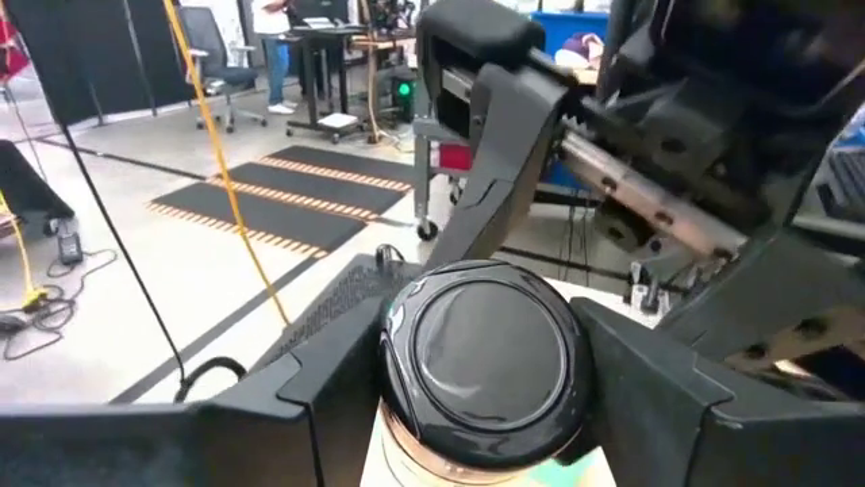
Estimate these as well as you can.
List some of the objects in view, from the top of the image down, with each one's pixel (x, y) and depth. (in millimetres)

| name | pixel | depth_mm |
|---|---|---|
| black standing desk | [330, 41] | 4013 |
| black office chair | [208, 50] | 4376 |
| black floor mat | [314, 215] | 2825 |
| black power adapter | [69, 245] | 2354 |

